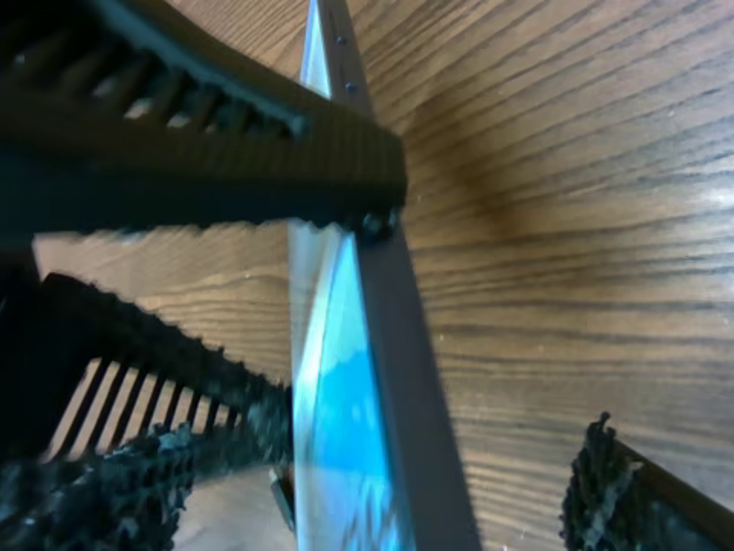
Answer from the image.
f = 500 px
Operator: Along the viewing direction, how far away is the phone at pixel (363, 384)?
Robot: about 7.4 cm
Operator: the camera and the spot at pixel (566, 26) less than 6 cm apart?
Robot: nope
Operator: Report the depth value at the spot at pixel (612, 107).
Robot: about 14.6 cm
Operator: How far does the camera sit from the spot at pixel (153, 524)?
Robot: about 8.3 cm
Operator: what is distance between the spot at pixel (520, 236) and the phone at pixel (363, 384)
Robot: about 11.2 cm
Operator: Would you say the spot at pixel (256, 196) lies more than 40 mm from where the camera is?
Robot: yep
